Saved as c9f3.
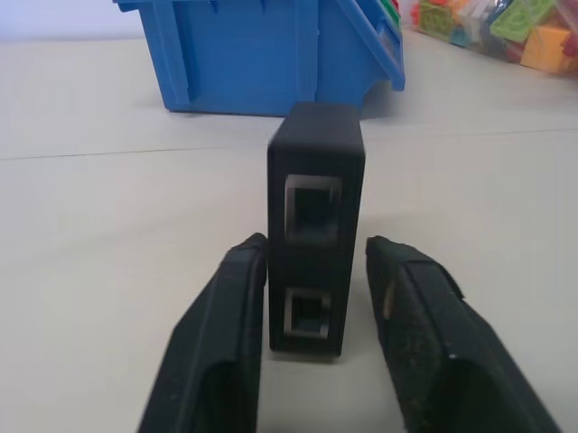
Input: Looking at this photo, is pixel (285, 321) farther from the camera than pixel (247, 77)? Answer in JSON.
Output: {"result": false}
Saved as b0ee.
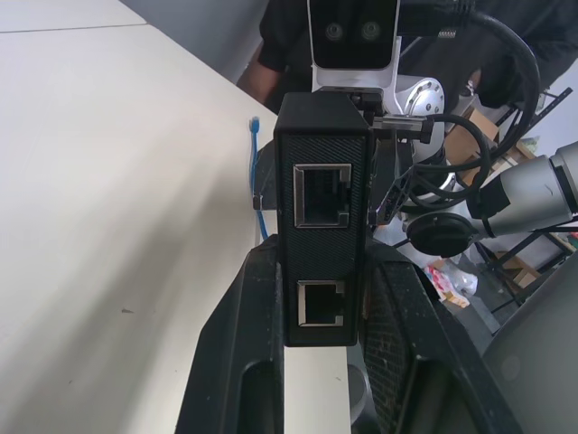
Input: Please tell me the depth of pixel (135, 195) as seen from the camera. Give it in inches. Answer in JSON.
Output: {"result_in": 10.9}
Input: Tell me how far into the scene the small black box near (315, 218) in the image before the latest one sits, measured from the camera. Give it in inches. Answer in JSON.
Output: {"result_in": 3.3}
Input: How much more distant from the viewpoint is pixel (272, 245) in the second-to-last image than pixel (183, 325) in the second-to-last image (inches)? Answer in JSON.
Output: {"result_in": 0.8}
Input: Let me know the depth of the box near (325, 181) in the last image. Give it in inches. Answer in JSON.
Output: {"result_in": 3.1}
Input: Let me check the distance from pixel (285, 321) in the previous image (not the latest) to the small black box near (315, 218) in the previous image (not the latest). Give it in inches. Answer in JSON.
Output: {"result_in": 1.3}
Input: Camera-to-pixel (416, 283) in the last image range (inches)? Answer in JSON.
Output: {"result_in": 2.8}
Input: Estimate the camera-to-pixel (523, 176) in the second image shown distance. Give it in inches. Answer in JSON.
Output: {"result_in": 13.1}
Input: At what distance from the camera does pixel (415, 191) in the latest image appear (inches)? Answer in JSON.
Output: {"result_in": 13.1}
